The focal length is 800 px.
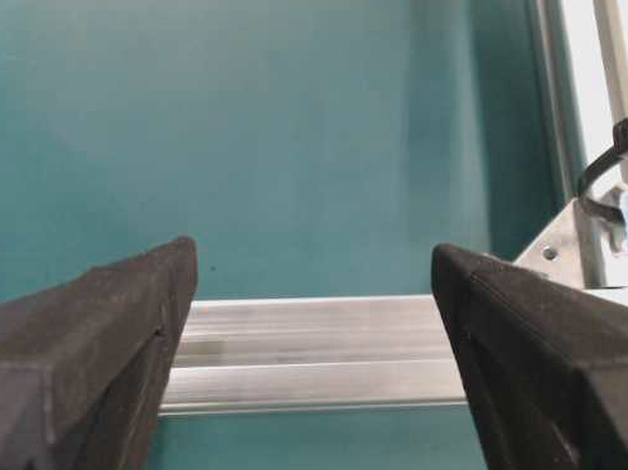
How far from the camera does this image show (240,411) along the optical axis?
224 millimetres

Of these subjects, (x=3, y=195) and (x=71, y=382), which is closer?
(x=71, y=382)

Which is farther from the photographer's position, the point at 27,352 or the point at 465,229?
the point at 465,229

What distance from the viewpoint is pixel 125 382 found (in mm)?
136

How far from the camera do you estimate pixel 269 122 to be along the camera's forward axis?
27.6 centimetres

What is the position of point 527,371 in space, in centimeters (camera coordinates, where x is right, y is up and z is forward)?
(3.0, -1.9, 11.4)

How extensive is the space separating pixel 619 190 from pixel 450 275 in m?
0.110

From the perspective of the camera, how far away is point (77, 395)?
0.103 m

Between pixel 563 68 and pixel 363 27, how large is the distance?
71 mm

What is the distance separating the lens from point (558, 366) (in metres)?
0.105

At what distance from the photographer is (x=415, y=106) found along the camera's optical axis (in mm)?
282

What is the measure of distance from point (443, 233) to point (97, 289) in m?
0.164

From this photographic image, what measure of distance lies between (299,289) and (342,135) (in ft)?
0.185

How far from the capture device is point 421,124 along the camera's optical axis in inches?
11.01

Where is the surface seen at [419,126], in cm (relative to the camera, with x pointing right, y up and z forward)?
(3.7, 3.8, 27.9)

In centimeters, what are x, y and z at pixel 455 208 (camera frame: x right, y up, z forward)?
(4.8, 0.9, 27.1)

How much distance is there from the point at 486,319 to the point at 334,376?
10.1 cm

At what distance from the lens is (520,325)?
119mm

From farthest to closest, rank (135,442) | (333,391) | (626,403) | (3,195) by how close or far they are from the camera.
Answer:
1. (3,195)
2. (333,391)
3. (135,442)
4. (626,403)

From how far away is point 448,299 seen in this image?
148mm

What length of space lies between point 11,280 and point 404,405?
0.129m

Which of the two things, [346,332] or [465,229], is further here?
[465,229]

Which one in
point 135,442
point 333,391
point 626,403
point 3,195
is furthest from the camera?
point 3,195
